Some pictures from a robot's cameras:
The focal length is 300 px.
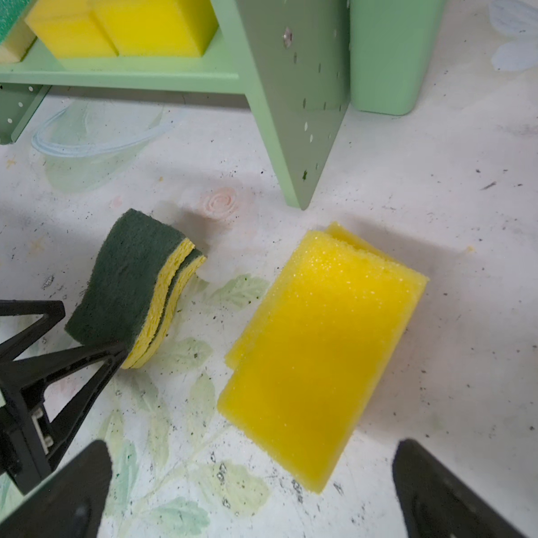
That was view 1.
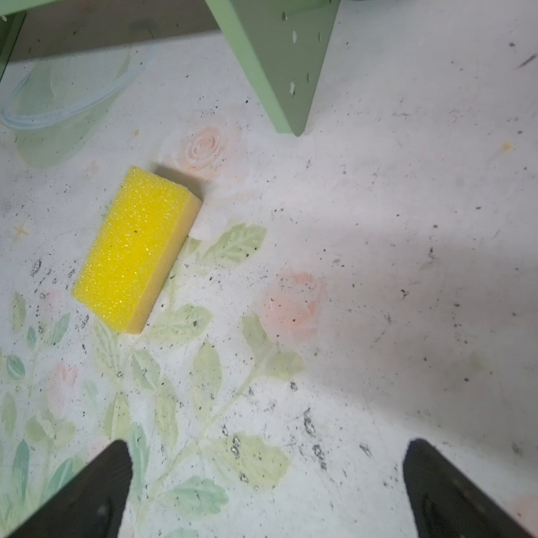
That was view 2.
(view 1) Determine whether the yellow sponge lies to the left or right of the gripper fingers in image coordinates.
left
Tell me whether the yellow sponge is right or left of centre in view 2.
left
